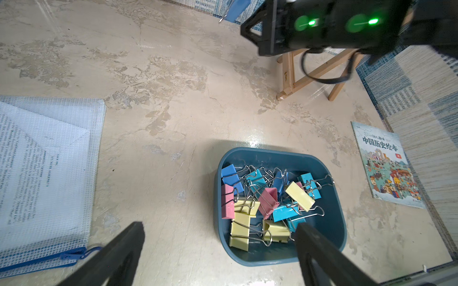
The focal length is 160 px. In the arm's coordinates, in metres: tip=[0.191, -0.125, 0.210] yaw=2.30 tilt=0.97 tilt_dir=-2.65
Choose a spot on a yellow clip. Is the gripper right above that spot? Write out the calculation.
Yellow clip: at (294, 191)
Going straight down, the gripper lands at: (182, 226)
Gap right in the image ≈ 0.196 m
Gap up in the image ≈ 0.054 m
Image right, in the arm's axes = (cos(yaw), sin(yaw)) = (cos(2.30), sin(2.30)) = (-0.666, 0.746)
Image up, in the arm's axes = (-sin(yaw), cos(yaw)) = (-0.746, -0.666)
Move = gap right × image right + gap up × image up = 0.196 × (-0.666, 0.746) + 0.054 × (-0.746, -0.666) = (-0.171, 0.110) m
Target = tip + move = (0.191, -0.125) + (-0.171, 0.110) = (0.020, -0.015) m
Length of the move = √((-0.171)² + 0.110²) = 0.203 m
Lined up (within 0.02 m)? 0.203 ≥ 0.02, so no
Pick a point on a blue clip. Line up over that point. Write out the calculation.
Blue clip: at (229, 176)
Going straight down, the gripper lands at: (182, 226)
Gap right in the image ≈ 0.076 m
Gap up in the image ≈ 0.077 m
Image right, in the arm's axes = (cos(yaw), sin(yaw)) = (cos(2.30), sin(2.30)) = (-0.666, 0.746)
Image up, in the arm's axes = (-sin(yaw), cos(yaw)) = (-0.746, -0.666)
Move = gap right × image right + gap up × image up = 0.076 × (-0.666, 0.746) + 0.077 × (-0.746, -0.666) = (-0.108, 0.005) m
Target = tip + move = (0.191, -0.125) + (-0.108, 0.005) = (0.083, -0.120) m
Length of the move = √((-0.108)² + 0.005²) = 0.108 m
Already lined up (within 0.02 m)? 0.108 ≥ 0.02, so no
